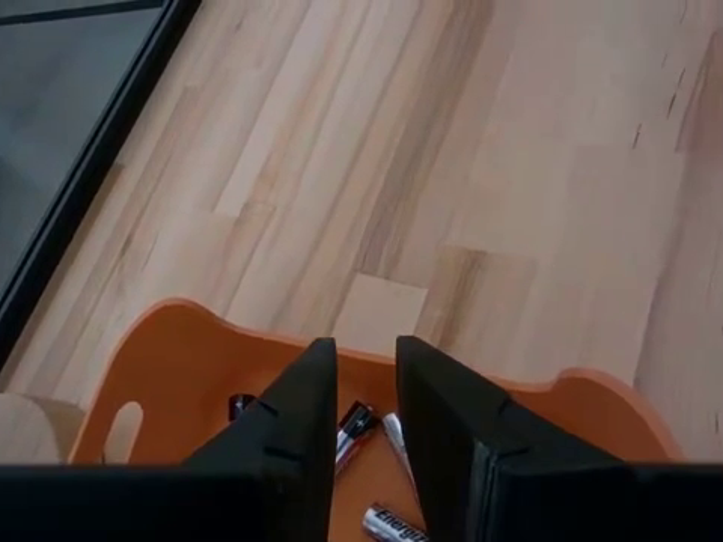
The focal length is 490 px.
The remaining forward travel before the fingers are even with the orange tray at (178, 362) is 4.0 inches.
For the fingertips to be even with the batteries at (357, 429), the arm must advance 3.4 inches.
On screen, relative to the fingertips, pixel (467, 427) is lower.
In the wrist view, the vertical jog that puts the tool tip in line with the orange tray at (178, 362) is 2.4 inches down.
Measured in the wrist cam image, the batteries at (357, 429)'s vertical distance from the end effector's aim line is 3.4 inches down.
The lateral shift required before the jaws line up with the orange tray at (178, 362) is 2.9 inches left.
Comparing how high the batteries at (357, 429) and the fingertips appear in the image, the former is lower.
